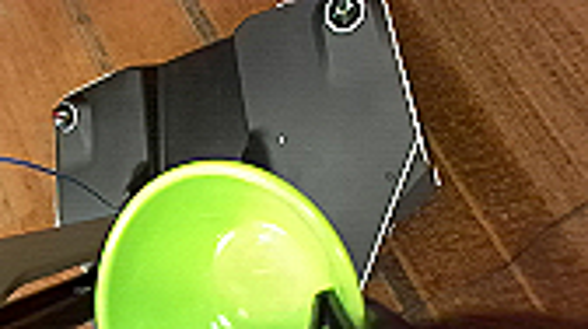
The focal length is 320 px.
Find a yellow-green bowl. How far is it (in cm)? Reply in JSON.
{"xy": [222, 250], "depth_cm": 16.4}
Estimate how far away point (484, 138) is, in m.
0.628
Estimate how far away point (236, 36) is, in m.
0.496
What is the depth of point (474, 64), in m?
0.633
